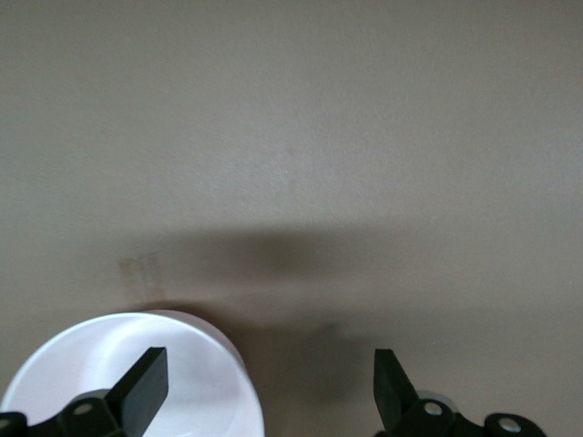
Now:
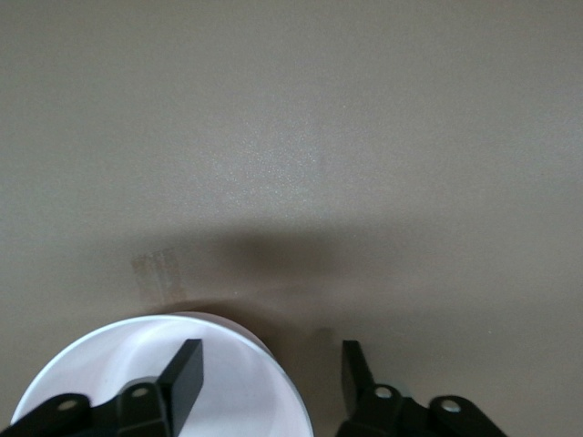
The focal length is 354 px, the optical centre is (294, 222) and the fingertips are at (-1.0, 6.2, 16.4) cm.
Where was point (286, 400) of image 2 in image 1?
[247, 391]
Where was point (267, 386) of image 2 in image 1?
[232, 379]
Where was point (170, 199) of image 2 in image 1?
[156, 210]
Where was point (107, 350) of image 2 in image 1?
[91, 341]
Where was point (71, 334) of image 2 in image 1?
[61, 324]
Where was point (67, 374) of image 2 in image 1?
[55, 360]
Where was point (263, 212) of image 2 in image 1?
[238, 225]
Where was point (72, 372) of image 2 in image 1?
[59, 359]
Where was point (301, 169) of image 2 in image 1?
[273, 189]
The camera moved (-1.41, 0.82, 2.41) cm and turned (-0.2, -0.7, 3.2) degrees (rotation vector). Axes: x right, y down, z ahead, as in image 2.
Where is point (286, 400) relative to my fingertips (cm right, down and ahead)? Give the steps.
In image 1: (247, 391)
Lens distortion: small
With the camera's turn undone = (247, 391) rotated by (0.2, 0.7, -3.2) degrees = (261, 391)
Shift in x = 261 - 286 = -25 px
Pixels from centre = 261 - 294 = -33 px
Depth = (focal length · move right - pixels from centre · move ahead) / shift = (354 · (-1.41) - (-33) · 2.41) / (-25) = (-499.14 - (-79.53)) / (-25) = -419.61 / (-25) = 16.8 cm
Right of the camera = (x - centre x) · depth / focal length = (286 - 294) · 16.8 / 354 = -0.4 cm
Down from the camera = (y - centre y) · depth / focal length = (400 - 222) · 16.8 / 354 = 8.4 cm
Offset = (right, down, depth) - fingertips = (-0.4, 8.4, 16.8) - (-1.0, 6.2, 16.4) = (0.6, 2.2, 0.4) cm
Would the fingertips close on that exact spot? no
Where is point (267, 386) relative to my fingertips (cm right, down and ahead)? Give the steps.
In image 1: (232, 379)
Lens distortion: small
With the camera's turn undone = (232, 379) rotated by (0.2, 0.7, -3.2) degrees = (245, 380)
Shift in x = 245 - 267 = -22 px
Pixels from centre = 245 - 294 = -49 px
Depth = (focal length · move right - pixels from centre · move ahead) / shift = (354 · (-1.41) - (-49) · 2.41) / (-22) = (-499.14 - (-118.09)) / (-22) = -381.05 / (-22) = 17.3 cm
Right of the camera = (x - centre x) · depth / focal length = (267 - 294) · 17.3 / 354 = -1.3 cm
Down from the camera = (y - centre y) · depth / focal length = (386 - 222) · 17.3 / 354 = 8.0 cm
Offset = (right, down, depth) - fingertips = (-1.3, 8.0, 17.3) - (-1.0, 6.2, 16.4) = (-0.3, 1.8, 0.9) cm
Would the fingertips close on that exact spot? no
